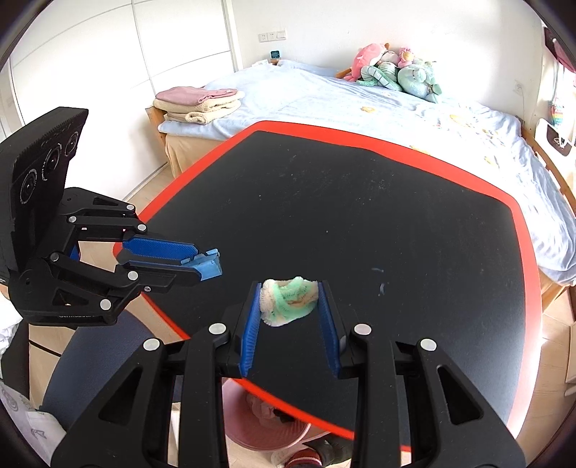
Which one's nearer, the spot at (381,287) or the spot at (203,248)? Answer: spot at (381,287)
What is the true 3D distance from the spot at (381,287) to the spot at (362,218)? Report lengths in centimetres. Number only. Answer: 10.8
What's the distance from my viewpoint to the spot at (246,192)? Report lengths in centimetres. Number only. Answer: 36.3
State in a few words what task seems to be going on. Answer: Picking up a crumpled item
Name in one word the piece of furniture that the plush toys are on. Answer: Bed
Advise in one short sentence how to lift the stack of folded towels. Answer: Support the stack from underneath so the towels stay folded.
